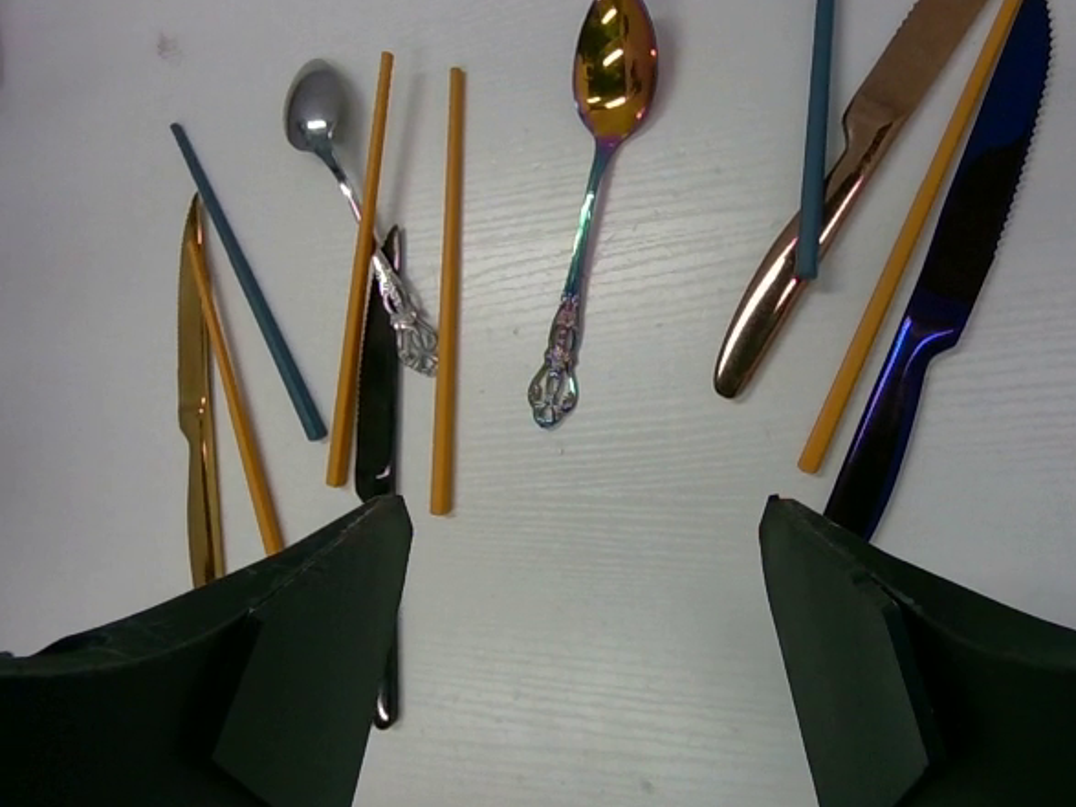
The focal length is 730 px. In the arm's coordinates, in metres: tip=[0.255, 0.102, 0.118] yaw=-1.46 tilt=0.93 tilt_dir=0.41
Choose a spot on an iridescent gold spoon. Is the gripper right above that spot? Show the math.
Iridescent gold spoon: at (616, 39)
Spot straight below the gripper: (707, 475)
Error right in the picture ≈ -0.025 m
Error up in the picture ≈ 0.154 m
Picture right, in the arm's axes = (cos(yaw), sin(yaw)) = (cos(-1.46), sin(-1.46)) = (0.111, -0.994)
Picture up, in the arm's axes = (-sin(yaw), cos(yaw)) = (0.994, 0.111)
Move = error right * picture right + error up * picture up = -0.025 * (0.111, -0.994) + 0.154 * (0.994, 0.111) = (0.150, 0.042) m
Target = tip + move = (0.255, 0.102) + (0.150, 0.042) = (0.405, 0.144) m
Distance to move = sqrt(0.150^2 + 0.042^2) = 0.156 m
Lined up (within 0.02 m)? 0.156 >= 0.02, so no
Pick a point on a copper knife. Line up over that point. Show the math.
Copper knife: at (206, 541)
Spot straight below the gripper: (707, 475)
Error right in the picture ≈ -0.246 m
Error up in the picture ≈ -0.038 m
Picture right, in the arm's axes = (cos(yaw), sin(yaw)) = (cos(-1.46), sin(-1.46)) = (0.111, -0.994)
Picture up, in the arm's axes = (-sin(yaw), cos(yaw)) = (0.994, 0.111)
Move = error right * picture right + error up * picture up = -0.246 * (0.111, -0.994) + (-0.038) * (0.994, 0.111) = (-0.065, 0.240) m
Target = tip + move = (0.255, 0.102) + (-0.065, 0.240) = (0.190, 0.342) m
Distance to move = sqrt((-0.065)^2 + 0.240^2) = 0.249 m
Lined up to begin with (within 0.02 m)? 0.249 >= 0.02, so no
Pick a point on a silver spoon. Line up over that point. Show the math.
Silver spoon: at (316, 103)
Spot straight below the gripper: (707, 475)
Error right in the picture ≈ -0.171 m
Error up in the picture ≈ 0.162 m
Picture right, in the arm's axes = (cos(yaw), sin(yaw)) = (cos(-1.46), sin(-1.46)) = (0.111, -0.994)
Picture up, in the arm's axes = (-sin(yaw), cos(yaw)) = (0.994, 0.111)
Move = error right * picture right + error up * picture up = -0.171 * (0.111, -0.994) + 0.162 * (0.994, 0.111) = (0.142, 0.188) m
Target = tip + move = (0.255, 0.102) + (0.142, 0.188) = (0.397, 0.290) m
Distance to move = sqrt(0.142^2 + 0.188^2) = 0.236 m
Lined up to begin with (within 0.02 m)? 0.236 >= 0.02, so no
